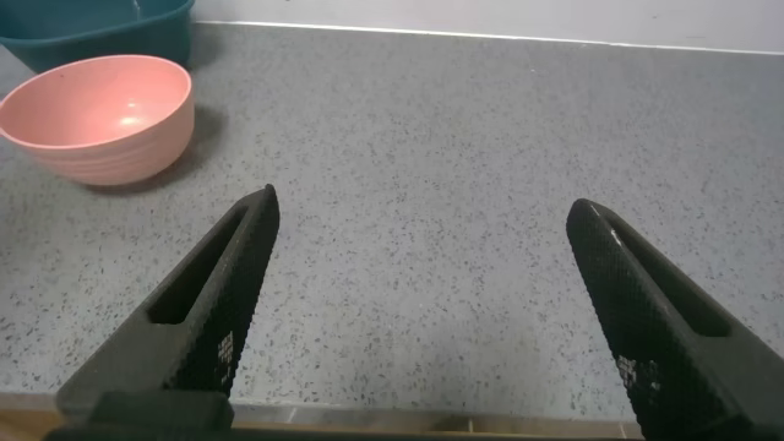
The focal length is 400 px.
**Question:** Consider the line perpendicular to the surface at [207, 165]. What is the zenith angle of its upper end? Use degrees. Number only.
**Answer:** 0

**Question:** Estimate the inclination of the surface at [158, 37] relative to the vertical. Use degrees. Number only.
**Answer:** 21

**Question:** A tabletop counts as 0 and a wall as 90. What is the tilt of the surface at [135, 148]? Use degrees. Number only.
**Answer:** 72

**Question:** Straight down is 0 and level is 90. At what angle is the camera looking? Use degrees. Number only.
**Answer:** 44

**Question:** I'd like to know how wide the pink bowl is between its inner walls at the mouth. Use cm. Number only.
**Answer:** 13

